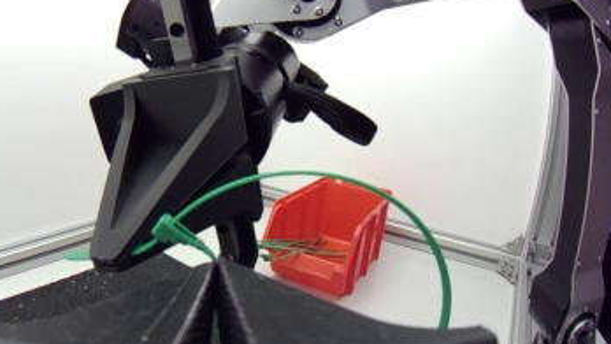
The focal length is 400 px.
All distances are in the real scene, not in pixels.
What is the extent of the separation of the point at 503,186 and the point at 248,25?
0.651 metres

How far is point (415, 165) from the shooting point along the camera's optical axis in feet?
2.628

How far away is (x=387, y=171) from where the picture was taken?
83.3 centimetres

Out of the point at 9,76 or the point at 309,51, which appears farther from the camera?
the point at 309,51

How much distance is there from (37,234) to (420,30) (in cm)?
81.2

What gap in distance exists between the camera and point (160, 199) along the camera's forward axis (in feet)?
0.377

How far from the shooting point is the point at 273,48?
0.230 meters

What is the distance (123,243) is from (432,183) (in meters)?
0.755

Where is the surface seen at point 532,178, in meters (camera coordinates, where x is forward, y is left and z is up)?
(0.686, -0.448, -0.014)

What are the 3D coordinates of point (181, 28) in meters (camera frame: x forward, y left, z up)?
(0.152, 0.049, 0.060)

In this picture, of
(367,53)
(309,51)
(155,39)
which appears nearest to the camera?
(155,39)

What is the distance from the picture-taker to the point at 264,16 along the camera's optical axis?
9.38 inches

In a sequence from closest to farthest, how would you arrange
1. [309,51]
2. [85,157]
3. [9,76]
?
[9,76] → [85,157] → [309,51]

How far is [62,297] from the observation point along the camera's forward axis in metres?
0.452

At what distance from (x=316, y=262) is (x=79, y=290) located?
342mm

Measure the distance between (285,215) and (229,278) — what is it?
556 millimetres

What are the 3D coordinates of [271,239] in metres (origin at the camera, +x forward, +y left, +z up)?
(0.610, 0.051, -0.105)

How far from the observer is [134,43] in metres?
0.232

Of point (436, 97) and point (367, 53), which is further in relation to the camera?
point (367, 53)

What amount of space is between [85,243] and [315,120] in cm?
54.9

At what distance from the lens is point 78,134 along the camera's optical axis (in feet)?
2.015

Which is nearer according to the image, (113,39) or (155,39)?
(155,39)

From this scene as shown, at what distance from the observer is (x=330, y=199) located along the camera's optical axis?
0.765 metres
